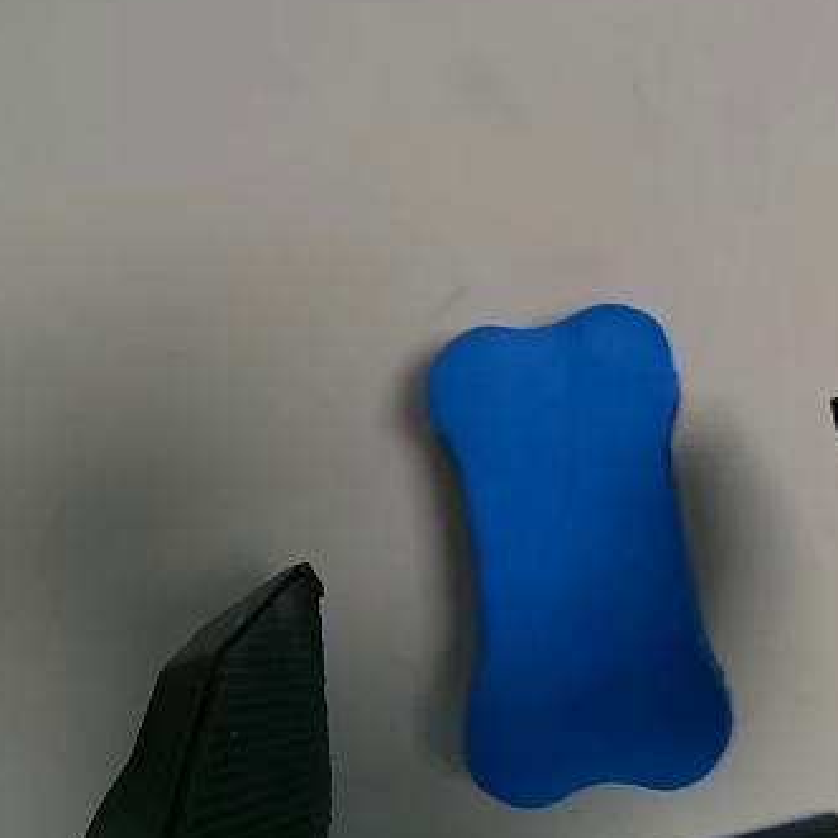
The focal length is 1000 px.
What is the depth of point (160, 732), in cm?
9.1
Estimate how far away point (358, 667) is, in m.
0.156
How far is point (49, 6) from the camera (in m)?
0.159
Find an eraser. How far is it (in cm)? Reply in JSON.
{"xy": [578, 575], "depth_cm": 14.3}
